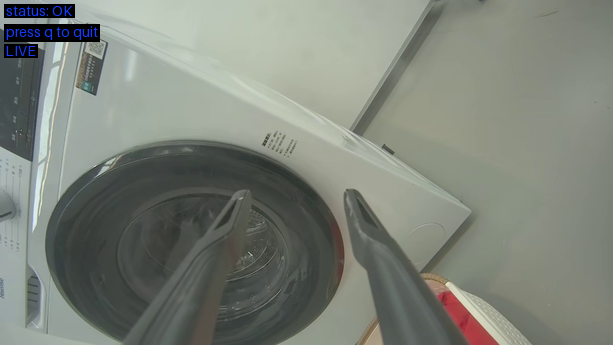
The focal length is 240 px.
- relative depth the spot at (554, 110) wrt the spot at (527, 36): -9.8 cm.
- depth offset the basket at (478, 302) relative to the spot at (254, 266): -15.8 cm.
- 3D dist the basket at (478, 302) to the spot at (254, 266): 39.7 cm.
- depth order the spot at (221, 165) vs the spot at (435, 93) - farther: The spot at (435, 93).
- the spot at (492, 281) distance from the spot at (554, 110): 33.9 cm.
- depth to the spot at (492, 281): 41.4 cm.
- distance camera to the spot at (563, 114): 40.2 cm.
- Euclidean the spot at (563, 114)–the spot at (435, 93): 38.5 cm.
